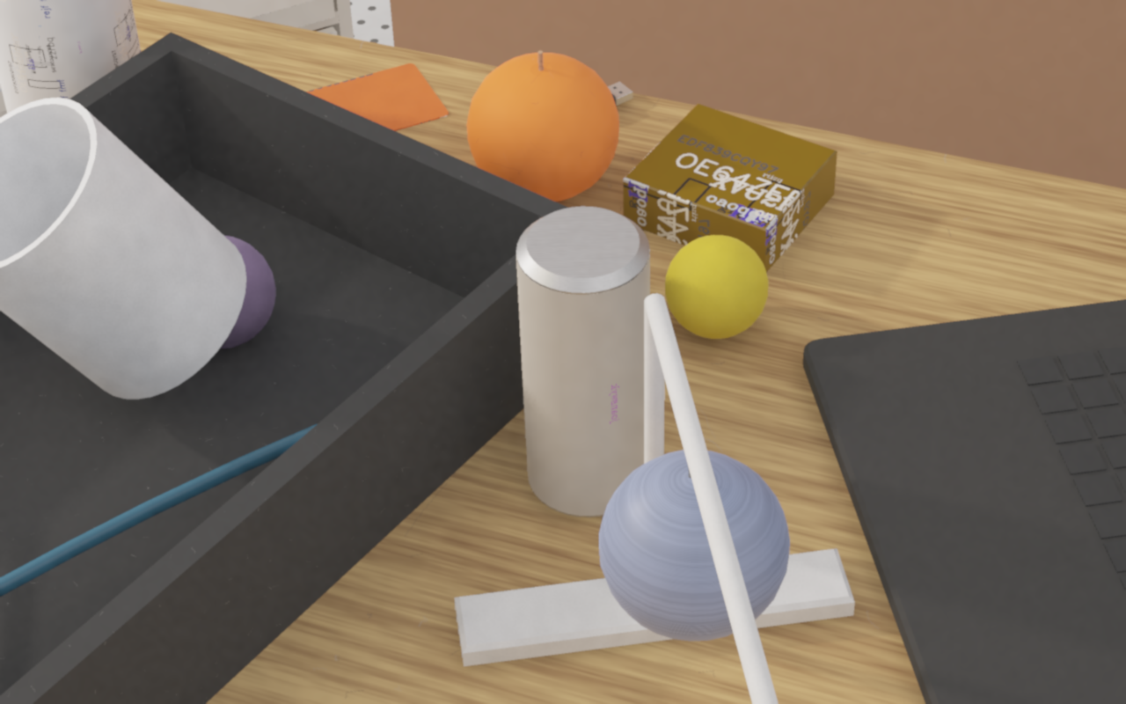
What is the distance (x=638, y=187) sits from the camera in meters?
1.062

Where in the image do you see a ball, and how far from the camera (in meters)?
(716, 287), 0.984 meters

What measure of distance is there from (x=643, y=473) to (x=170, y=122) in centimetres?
44.0

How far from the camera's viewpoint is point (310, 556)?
0.885 metres

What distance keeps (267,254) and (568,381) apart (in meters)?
0.248

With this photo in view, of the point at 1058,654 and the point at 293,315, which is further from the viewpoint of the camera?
the point at 293,315

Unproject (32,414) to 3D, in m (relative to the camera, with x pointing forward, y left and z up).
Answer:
(0.986, 0.241, -0.029)

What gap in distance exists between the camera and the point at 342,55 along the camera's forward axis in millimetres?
1199

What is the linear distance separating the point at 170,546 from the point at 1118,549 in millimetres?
396

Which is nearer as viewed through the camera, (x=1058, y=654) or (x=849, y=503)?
(x=1058, y=654)

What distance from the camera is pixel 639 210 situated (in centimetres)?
107.1

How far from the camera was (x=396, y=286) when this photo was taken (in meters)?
1.047

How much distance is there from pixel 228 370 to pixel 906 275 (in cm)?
32.6

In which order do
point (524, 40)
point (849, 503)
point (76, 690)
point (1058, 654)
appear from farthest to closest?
1. point (524, 40)
2. point (849, 503)
3. point (1058, 654)
4. point (76, 690)

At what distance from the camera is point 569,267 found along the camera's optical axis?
0.850 m

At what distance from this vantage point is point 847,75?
154.9 cm

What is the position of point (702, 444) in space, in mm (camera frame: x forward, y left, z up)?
(719, -46, -31)

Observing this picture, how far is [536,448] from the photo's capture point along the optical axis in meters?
0.917

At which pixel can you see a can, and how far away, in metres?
(582, 355), 0.866 metres
